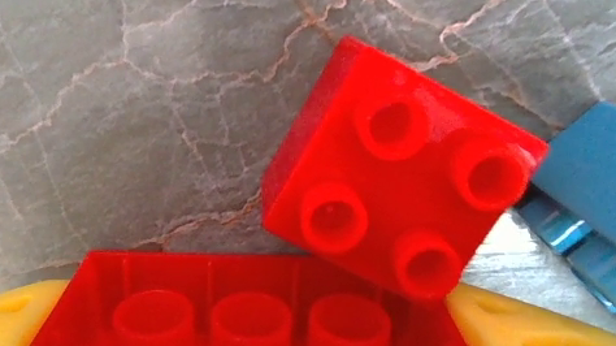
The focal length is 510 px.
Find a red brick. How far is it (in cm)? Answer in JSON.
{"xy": [250, 329], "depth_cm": 7.8}
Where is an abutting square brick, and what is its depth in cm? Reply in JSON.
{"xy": [399, 185], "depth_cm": 7.1}
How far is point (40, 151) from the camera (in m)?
0.096
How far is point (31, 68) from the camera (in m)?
0.092
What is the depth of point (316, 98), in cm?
8.2
